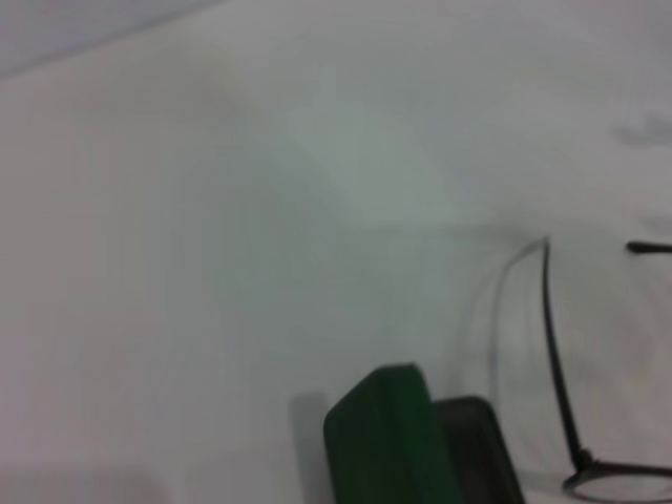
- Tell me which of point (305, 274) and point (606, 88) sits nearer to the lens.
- Point (305, 274).
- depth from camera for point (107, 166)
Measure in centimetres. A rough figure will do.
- 36 centimeters.
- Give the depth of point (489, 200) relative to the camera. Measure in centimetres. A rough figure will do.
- 38 centimeters.
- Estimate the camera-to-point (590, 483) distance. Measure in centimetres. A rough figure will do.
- 31 centimeters.
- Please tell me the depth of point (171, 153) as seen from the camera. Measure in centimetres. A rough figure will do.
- 37 centimeters.
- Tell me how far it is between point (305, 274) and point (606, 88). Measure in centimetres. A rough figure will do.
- 26 centimeters.
